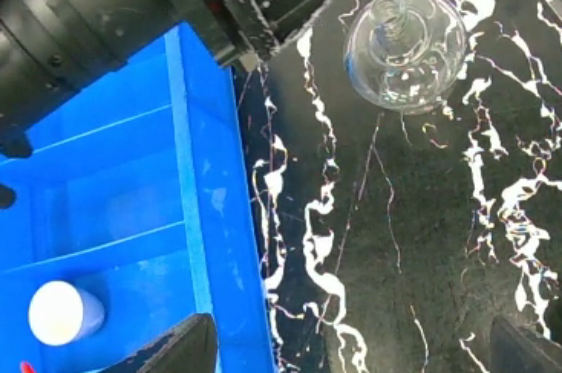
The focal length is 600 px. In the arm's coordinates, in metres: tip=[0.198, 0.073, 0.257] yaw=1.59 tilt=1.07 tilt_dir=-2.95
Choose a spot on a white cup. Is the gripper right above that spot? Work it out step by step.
White cup: at (65, 311)
Going straight down, the gripper lands at: (479, 345)
Gap right in the picture ≈ -0.285 m
Gap up in the picture ≈ 0.027 m
Picture right, in the arm's axes = (cos(yaw), sin(yaw)) = (cos(1.59), sin(1.59)) = (-0.019, 1.000)
Picture up, in the arm's axes = (-sin(yaw), cos(yaw)) = (-1.000, -0.019)
Move = gap right × picture right + gap up × picture up = -0.285 × (-0.019, 1.000) + 0.027 × (-1.000, -0.019) = (-0.022, -0.286) m
Target = tip + move = (0.198, 0.073) + (-0.022, -0.286) = (0.176, -0.213) m
Length of the move = √((-0.022)² + (-0.286)²) = 0.287 m
Lined up (within 0.02 m)? 0.287 ≥ 0.02, so no
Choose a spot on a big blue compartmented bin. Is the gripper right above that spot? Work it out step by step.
Big blue compartmented bin: at (129, 211)
Going straight down, the gripper lands at: (479, 345)
Gap right in the picture ≈ -0.265 m
Gap up in the picture ≈ 0.107 m
Picture right, in the arm's axes = (cos(yaw), sin(yaw)) = (cos(1.59), sin(1.59)) = (-0.019, 1.000)
Picture up, in the arm's axes = (-sin(yaw), cos(yaw)) = (-1.000, -0.019)
Move = gap right × picture right + gap up × picture up = -0.265 × (-0.019, 1.000) + 0.107 × (-1.000, -0.019) = (-0.102, -0.267) m
Target = tip + move = (0.198, 0.073) + (-0.102, -0.267) = (0.096, -0.194) m
Length of the move = √((-0.102)² + (-0.267)²) = 0.286 m
Lined up (within 0.02 m)? 0.286 ≥ 0.02, so no
